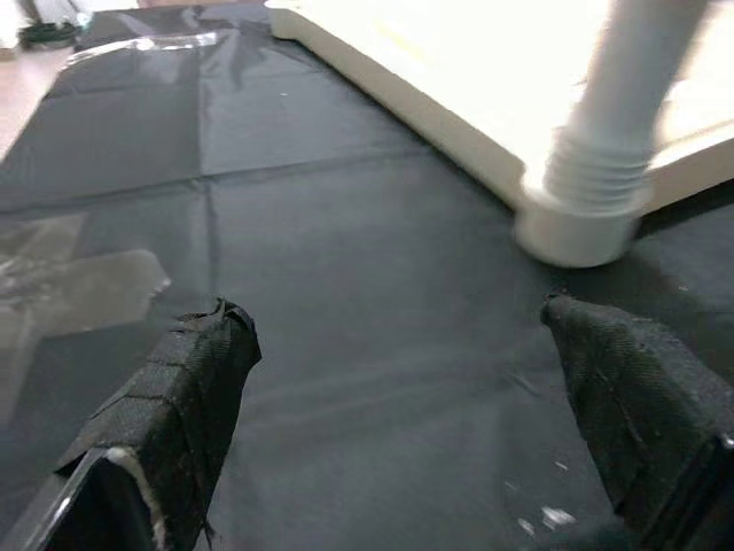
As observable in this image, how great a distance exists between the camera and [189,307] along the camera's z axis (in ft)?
0.77

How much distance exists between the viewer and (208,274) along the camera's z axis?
254mm

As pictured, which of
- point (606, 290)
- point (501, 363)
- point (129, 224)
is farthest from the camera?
point (129, 224)

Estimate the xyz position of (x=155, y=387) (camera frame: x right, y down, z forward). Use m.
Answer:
(-0.032, 0.016, 0.069)

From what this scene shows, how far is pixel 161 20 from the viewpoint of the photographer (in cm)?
67.9

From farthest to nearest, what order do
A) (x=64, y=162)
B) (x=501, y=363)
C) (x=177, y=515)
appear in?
(x=64, y=162) → (x=501, y=363) → (x=177, y=515)

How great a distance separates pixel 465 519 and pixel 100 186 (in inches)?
12.29

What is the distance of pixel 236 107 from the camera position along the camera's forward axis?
425 millimetres

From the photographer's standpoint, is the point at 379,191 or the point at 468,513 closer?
the point at 468,513

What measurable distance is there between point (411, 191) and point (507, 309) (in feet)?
0.39

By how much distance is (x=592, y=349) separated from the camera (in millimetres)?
86

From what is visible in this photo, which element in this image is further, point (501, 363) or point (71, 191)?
point (71, 191)

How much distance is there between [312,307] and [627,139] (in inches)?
6.35

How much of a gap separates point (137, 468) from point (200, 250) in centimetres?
22.4

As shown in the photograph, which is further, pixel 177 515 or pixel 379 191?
pixel 379 191

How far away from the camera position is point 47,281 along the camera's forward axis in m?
0.25

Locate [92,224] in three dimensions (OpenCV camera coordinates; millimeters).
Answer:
(-174, -34, 291)

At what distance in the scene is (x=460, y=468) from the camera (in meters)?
0.17

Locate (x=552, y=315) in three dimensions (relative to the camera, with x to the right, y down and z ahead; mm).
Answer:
(39, 8, 101)

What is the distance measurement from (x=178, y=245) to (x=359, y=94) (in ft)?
0.81

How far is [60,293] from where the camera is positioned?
24.3 cm

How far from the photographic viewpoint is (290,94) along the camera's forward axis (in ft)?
1.47

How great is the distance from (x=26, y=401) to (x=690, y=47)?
29.9cm
